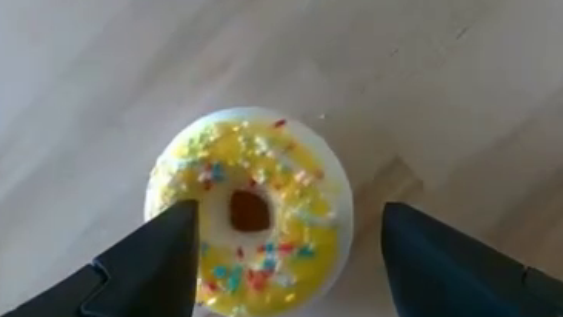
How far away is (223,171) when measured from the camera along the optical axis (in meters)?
0.104

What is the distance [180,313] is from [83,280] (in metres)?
0.025

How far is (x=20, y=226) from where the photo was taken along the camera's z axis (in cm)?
13.2

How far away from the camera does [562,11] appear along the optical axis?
0.109 m

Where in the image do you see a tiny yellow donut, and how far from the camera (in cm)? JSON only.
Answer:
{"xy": [251, 214], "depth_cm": 10.9}

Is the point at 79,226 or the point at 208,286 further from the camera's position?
the point at 79,226

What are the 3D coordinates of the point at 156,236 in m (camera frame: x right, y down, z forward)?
(-0.021, 0.013, 0.084)

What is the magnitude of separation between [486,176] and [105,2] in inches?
4.03

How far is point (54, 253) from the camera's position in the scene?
131mm

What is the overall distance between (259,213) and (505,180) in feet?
0.179

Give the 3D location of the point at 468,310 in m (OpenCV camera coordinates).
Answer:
(0.028, 0.022, 0.076)

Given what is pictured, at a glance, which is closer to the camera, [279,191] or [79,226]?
[279,191]

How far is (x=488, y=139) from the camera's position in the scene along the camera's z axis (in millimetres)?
113

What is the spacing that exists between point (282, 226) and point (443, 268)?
0.033 m

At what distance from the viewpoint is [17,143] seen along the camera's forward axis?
13.2cm

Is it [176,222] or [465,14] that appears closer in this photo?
[176,222]

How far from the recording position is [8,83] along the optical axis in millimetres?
131

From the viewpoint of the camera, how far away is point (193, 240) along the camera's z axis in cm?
9.4
